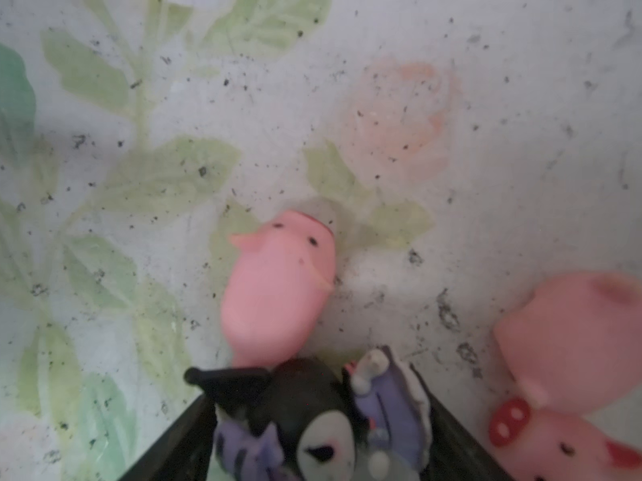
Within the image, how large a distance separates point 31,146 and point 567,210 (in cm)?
20.8

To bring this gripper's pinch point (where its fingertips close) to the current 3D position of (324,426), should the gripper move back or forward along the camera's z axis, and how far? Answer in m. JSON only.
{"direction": "back", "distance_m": 0.028}

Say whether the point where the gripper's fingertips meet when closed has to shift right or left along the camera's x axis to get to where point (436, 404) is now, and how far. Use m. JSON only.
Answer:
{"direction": "right", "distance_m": 0.035}

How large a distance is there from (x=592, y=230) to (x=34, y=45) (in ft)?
0.739

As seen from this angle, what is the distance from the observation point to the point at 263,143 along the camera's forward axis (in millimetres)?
105

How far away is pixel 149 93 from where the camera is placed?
0.108m

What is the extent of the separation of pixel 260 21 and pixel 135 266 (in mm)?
102

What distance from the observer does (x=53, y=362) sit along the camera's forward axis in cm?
10.2

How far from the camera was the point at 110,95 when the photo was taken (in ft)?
0.356

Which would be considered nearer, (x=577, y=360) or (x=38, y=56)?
(x=577, y=360)

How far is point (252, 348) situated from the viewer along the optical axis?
7.9cm

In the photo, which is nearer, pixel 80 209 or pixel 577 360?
pixel 577 360

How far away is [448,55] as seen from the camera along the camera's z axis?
0.105 meters

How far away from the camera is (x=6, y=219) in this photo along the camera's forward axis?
10.7 centimetres

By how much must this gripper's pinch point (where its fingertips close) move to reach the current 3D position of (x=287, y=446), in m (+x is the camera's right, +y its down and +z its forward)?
(-0.005, -0.009, -0.030)

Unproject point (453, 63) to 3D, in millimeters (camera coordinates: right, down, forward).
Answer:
(49, -61, 105)

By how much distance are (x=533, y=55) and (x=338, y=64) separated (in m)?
0.070

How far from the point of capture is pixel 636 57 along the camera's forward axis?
4.03 inches

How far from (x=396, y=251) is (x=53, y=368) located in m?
0.141

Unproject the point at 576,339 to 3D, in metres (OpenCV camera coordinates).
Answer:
(0.071, 0.026, 0.075)

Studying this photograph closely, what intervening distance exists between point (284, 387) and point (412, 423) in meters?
0.034

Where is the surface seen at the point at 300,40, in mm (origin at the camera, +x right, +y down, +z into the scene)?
(-8, -72, 107)

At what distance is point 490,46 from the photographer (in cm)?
10.5

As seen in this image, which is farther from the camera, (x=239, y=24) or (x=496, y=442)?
(x=239, y=24)

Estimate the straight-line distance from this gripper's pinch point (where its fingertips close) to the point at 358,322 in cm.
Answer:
3.2
